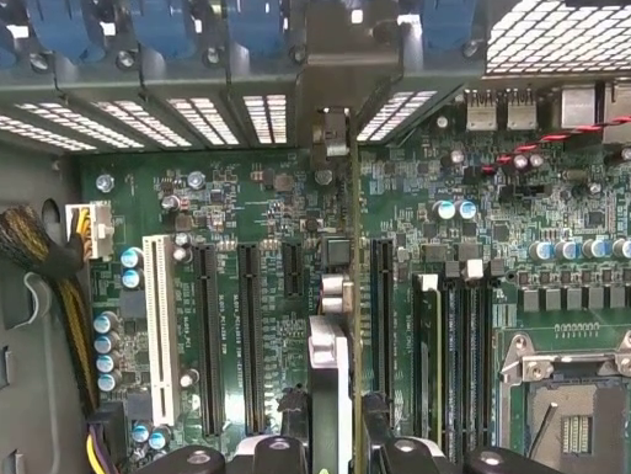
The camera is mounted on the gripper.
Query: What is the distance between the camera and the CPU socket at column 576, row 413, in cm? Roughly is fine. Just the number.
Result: 23
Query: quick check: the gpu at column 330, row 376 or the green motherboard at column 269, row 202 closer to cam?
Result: gpu
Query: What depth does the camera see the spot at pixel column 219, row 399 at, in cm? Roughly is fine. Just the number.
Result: 22
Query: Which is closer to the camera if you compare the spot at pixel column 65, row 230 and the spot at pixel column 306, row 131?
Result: spot at pixel column 306, row 131
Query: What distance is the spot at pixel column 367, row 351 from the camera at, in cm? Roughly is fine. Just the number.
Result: 23
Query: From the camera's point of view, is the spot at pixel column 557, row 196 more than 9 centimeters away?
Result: Yep
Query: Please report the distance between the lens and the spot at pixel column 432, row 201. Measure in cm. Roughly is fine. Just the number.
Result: 23
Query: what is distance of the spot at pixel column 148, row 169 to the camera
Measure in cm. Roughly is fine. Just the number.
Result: 22
